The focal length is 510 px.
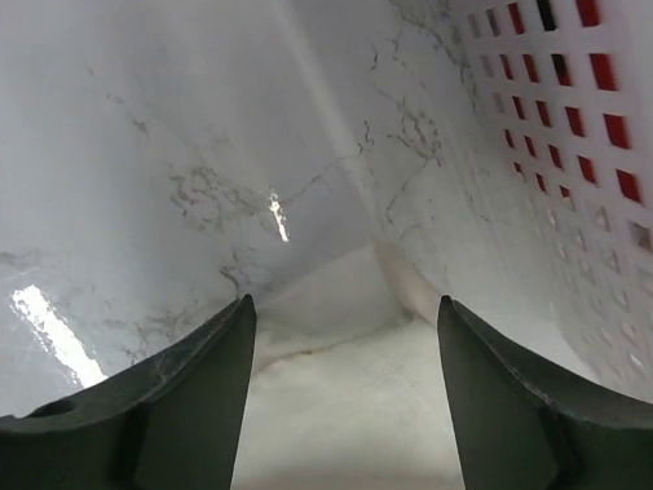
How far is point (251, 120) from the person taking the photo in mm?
143

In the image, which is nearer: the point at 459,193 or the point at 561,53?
the point at 561,53

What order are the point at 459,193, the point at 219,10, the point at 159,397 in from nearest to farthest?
the point at 159,397 < the point at 219,10 < the point at 459,193

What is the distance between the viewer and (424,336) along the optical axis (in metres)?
0.174

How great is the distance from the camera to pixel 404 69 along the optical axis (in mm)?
150

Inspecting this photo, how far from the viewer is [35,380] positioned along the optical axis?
145 millimetres

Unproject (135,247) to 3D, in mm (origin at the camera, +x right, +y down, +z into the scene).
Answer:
(-53, 1, 143)

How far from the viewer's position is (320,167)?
0.151 m

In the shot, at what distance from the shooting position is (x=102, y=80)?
13.1 cm

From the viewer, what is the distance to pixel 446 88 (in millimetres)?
155

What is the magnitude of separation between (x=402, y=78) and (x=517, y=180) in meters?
0.046

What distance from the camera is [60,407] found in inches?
3.02

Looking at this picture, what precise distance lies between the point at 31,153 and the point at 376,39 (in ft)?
0.321

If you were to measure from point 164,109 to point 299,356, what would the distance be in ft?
0.276

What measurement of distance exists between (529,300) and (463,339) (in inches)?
3.12

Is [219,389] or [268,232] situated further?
[268,232]

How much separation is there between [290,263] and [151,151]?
50mm

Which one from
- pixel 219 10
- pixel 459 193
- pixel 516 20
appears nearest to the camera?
pixel 516 20

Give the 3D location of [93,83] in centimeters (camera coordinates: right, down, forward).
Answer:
(-5.9, -4.1, 13.1)

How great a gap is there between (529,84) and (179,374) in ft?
0.307

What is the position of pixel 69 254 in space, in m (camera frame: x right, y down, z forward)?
(-0.069, 0.002, 0.139)

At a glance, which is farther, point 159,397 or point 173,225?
point 173,225

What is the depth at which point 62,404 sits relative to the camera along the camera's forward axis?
0.258 feet
